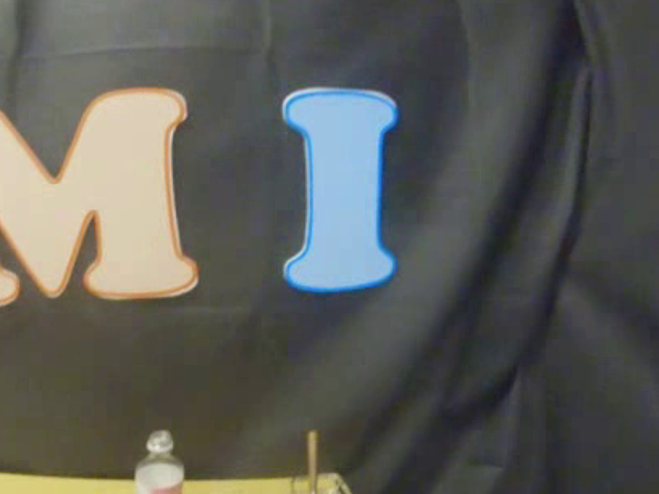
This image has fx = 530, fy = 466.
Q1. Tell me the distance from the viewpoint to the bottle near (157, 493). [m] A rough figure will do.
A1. 0.54 meters

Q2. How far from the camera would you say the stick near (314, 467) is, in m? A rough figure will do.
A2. 0.66 meters

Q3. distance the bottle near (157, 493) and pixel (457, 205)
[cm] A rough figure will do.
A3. 61 centimeters

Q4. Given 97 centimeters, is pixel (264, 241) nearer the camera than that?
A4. yes

